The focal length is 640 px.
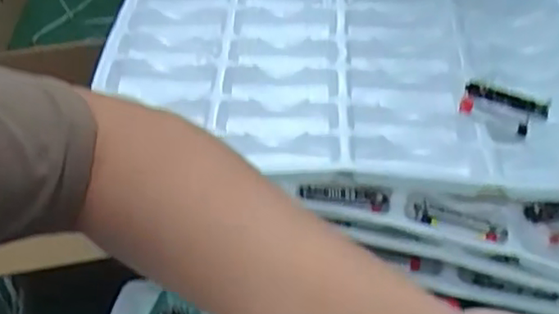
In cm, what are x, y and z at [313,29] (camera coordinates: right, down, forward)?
(3.2, -13.0, 67.2)

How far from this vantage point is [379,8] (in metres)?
0.696

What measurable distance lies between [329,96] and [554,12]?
0.871 feet

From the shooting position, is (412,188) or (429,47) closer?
(412,188)

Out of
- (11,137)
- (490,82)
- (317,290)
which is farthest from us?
(490,82)

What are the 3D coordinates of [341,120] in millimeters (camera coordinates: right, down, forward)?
(49, -30, 546)

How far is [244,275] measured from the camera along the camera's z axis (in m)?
0.288

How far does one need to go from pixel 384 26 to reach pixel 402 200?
217 mm

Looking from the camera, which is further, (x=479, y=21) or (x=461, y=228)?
(x=479, y=21)

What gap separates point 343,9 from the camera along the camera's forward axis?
2.259 feet

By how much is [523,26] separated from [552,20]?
2.7 cm

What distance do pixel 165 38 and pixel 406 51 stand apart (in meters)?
0.243

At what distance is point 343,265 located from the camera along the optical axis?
281mm

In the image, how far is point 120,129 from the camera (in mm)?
360

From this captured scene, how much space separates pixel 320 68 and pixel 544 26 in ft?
0.749

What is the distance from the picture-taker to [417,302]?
26.0cm

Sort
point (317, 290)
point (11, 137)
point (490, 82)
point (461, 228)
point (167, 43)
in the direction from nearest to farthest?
point (317, 290) < point (11, 137) < point (461, 228) < point (490, 82) < point (167, 43)

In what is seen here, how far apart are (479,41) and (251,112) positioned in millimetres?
243

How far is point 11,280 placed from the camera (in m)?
1.358

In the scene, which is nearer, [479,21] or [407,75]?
[407,75]

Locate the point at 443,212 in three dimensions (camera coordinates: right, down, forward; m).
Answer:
(0.127, 0.044, 0.531)

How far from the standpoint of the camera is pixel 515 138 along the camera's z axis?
0.556 metres

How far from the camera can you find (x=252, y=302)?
28.3cm
